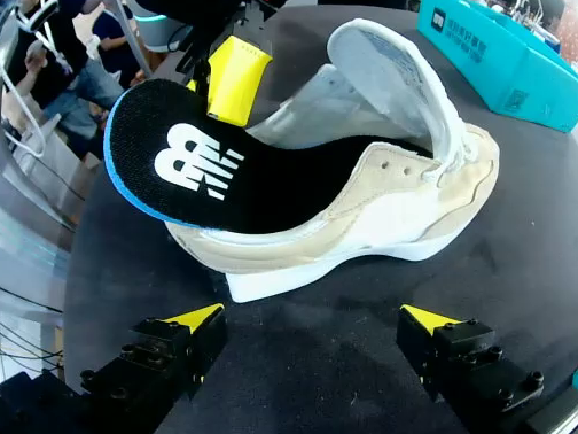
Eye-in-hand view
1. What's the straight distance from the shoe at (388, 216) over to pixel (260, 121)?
22cm
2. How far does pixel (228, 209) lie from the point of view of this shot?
11cm
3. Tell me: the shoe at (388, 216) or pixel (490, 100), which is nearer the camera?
the shoe at (388, 216)
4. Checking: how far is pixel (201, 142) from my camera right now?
9cm
